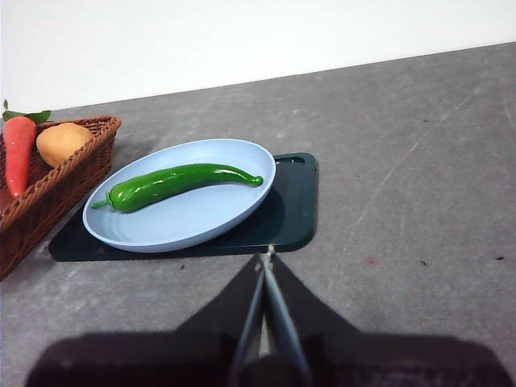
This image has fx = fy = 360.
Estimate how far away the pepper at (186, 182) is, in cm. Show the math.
Real size: about 14.5 cm
Edges: (106, 198), (243, 171)
Size in pixels = sqrt((243 - 106)^2 + (198 - 171)^2) = 140 px
Depth = focal length * real size / size in pixels = 360 * 14.5 / 140 = 37.3 cm
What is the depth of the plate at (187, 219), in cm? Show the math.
Real size: about 19.1 cm
Edges: (84, 226), (275, 167)
Size in pixels = sqrt((275 - 84)^2 + (226 - 167)^2) = 200 px
Depth = focal length * real size / size in pixels = 360 * 19.1 / 200 = 34.4 cm
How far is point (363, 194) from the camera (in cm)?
35.4
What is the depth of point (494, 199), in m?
0.31
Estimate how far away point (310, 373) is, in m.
0.07
